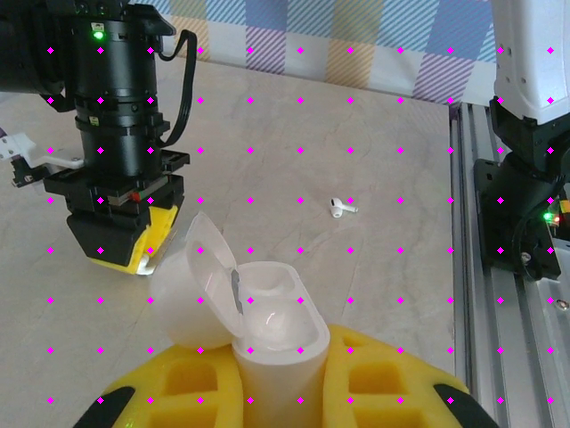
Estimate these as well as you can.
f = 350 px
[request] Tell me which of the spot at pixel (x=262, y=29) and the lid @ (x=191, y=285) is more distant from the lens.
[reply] the spot at pixel (x=262, y=29)
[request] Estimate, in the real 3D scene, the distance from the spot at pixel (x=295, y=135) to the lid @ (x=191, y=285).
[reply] 48.5 cm
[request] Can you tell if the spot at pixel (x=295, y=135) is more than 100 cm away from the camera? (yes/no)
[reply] no
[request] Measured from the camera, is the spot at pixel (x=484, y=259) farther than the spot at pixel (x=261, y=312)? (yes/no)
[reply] yes
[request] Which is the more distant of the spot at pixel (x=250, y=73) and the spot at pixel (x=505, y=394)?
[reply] the spot at pixel (x=250, y=73)
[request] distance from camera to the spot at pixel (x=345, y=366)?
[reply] 6.6 cm
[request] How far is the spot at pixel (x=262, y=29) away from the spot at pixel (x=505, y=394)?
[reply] 69.9 cm
